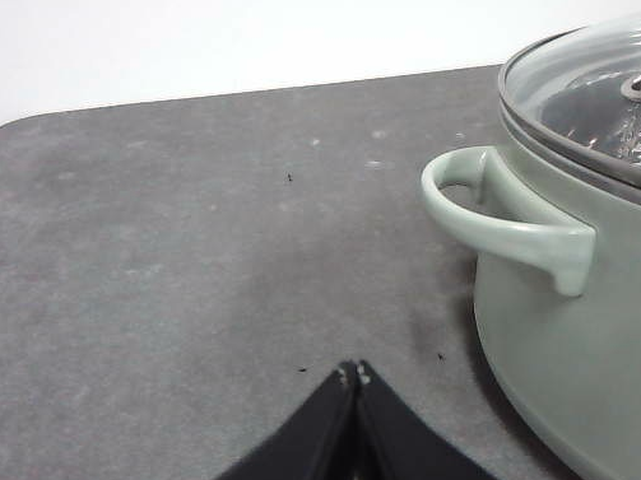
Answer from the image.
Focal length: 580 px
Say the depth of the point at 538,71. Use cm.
The camera is 25.7 centimeters from the point at 538,71.
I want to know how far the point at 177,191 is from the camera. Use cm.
It's 51.8 centimeters away.
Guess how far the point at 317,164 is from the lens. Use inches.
Close to 21.1 inches.
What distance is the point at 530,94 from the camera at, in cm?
Close to 24.2 centimeters.
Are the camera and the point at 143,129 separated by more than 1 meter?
No
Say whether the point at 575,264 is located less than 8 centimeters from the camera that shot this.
No
